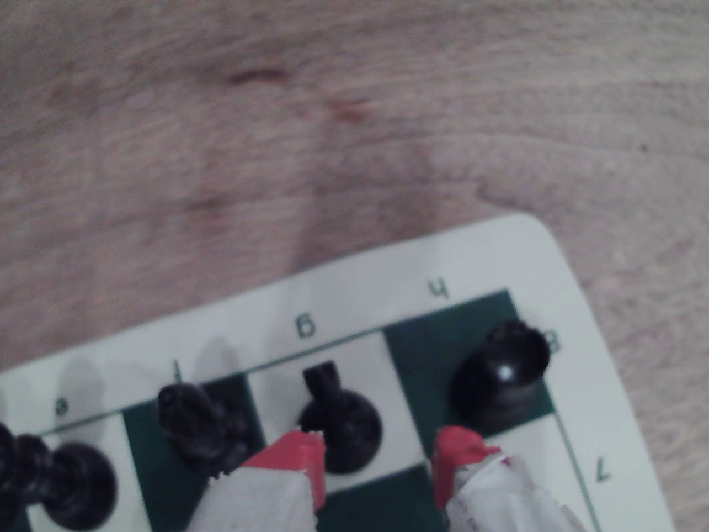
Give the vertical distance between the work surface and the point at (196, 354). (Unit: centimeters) 0.0 cm.
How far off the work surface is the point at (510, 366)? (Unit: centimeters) 3.7 cm.
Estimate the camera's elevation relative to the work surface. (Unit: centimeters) 17.5 cm.
